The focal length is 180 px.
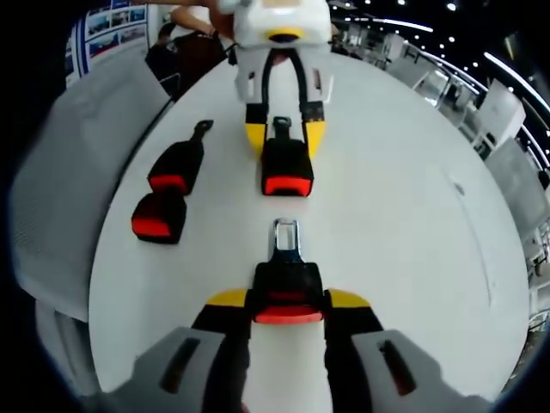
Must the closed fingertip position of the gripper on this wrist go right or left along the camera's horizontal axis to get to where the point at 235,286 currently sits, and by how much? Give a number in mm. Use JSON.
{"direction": "left", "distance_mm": 41}

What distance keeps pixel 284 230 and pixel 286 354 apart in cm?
11.0

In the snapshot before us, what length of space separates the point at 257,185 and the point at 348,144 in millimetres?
162

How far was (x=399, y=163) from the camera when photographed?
248mm

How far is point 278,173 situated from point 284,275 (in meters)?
0.09

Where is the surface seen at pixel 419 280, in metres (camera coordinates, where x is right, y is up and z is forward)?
(0.152, -0.077, 0.146)

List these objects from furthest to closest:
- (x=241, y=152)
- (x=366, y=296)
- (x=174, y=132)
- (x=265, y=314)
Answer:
(x=174, y=132)
(x=241, y=152)
(x=366, y=296)
(x=265, y=314)

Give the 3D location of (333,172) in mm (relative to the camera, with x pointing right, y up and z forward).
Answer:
(63, 46, 215)

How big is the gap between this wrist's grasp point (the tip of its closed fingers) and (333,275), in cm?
4.7

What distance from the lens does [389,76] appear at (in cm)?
90.1

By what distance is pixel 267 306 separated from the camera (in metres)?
0.11

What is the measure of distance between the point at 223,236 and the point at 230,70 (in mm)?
585

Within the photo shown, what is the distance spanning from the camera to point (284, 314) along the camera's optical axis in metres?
0.10

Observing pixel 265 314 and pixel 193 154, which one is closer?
pixel 265 314

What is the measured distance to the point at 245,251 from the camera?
0.15 m

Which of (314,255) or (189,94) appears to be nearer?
(314,255)

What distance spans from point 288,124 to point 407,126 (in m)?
0.34

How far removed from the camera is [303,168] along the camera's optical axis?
17.2cm

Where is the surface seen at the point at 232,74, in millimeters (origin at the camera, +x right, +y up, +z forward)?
(-151, 418, 431)

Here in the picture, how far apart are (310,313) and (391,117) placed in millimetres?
476

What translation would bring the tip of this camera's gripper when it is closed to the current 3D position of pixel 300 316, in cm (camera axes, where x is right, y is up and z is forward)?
(0.8, -0.8, -2.0)

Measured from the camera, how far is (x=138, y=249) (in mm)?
139

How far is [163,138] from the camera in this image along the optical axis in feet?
0.77

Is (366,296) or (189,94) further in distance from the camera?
(189,94)

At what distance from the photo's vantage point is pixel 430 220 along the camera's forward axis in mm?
191

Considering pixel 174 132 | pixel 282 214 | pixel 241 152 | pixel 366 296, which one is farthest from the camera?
pixel 174 132

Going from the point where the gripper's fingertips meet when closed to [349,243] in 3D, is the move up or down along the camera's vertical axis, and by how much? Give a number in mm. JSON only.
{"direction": "up", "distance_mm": 30}
